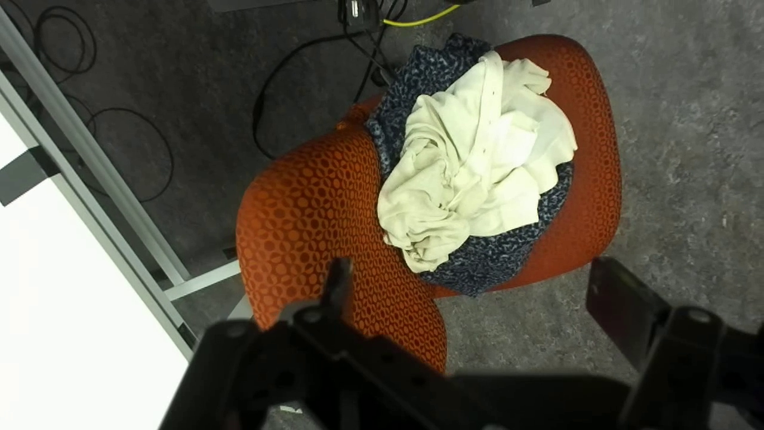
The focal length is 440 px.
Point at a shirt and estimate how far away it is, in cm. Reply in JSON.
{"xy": [471, 167], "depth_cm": 69.4}
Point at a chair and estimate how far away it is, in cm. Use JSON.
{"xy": [299, 220], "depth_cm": 51.3}
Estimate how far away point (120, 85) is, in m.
1.46
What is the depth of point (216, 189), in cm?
155.7
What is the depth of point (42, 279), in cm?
76.4
